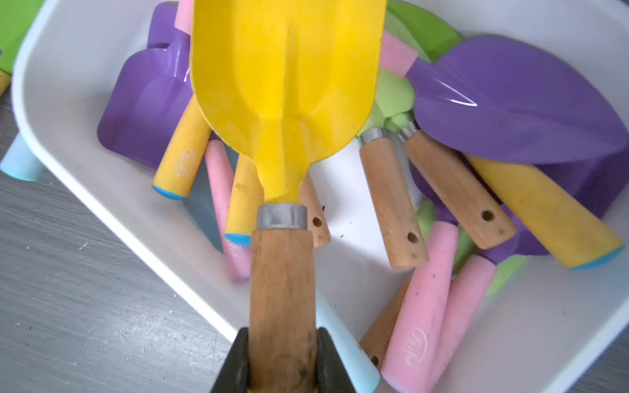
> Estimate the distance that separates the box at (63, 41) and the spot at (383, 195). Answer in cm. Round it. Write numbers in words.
Twenty-two centimetres.
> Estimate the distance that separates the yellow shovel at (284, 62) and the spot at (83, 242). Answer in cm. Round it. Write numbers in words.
Twenty-five centimetres.
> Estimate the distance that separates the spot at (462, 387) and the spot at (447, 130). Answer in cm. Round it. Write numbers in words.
Fifteen centimetres.
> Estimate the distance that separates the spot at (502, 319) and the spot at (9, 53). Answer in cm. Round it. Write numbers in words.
Forty-four centimetres.
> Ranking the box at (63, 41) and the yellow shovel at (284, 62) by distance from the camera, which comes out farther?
The box.
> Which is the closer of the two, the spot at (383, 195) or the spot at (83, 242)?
The spot at (383, 195).
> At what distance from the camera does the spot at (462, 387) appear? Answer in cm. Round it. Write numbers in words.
Seventeen centimetres.
